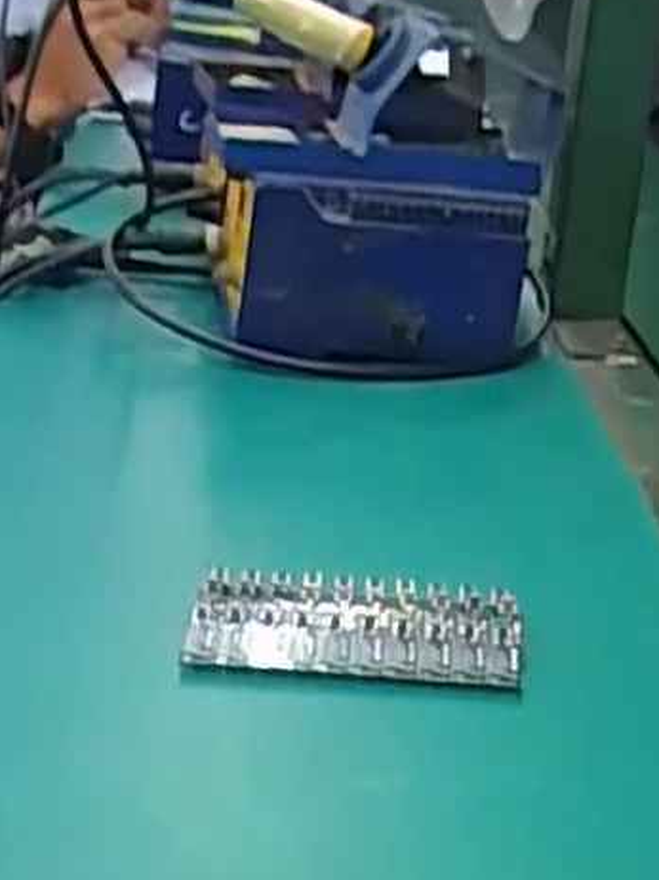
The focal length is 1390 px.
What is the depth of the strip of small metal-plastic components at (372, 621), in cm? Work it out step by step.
Edge pixels: (189, 614), (523, 638)
Real size ~ 11.2 cm
Size in pixels = sqrt((523 - 189)**2 + (638 - 614)**2) = 335 px
Depth = focal length * real size / size in pixels = 1390 * 11.2 / 335 = 46.5 cm
